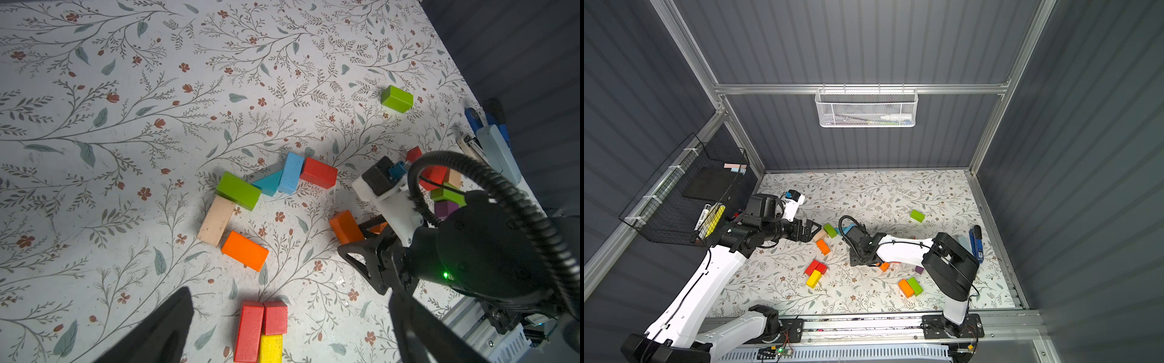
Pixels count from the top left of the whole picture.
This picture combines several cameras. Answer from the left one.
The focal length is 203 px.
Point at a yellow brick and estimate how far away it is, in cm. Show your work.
Pixel: (271, 349)
Edges: (259, 348), (282, 348)
Size in pixels = 282 - 259 = 23 px
True size ≈ 2.9 cm
Depth = focal length * true size / size in pixels = 203 * 2.9 / 23 = 25.6 cm
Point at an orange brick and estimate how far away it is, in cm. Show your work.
Pixel: (244, 249)
Edges: (225, 240), (264, 261)
Size in pixels = sqrt((264 - 225)^2 + (261 - 240)^2) = 44 px
True size ≈ 5.8 cm
Depth = focal length * true size / size in pixels = 203 * 5.8 / 44 = 26.8 cm
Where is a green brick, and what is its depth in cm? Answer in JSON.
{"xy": [239, 190], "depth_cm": 29.1}
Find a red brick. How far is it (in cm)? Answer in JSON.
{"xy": [318, 173], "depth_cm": 33.5}
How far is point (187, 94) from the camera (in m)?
0.340
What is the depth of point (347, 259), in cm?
30.8
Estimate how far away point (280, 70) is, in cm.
40.6
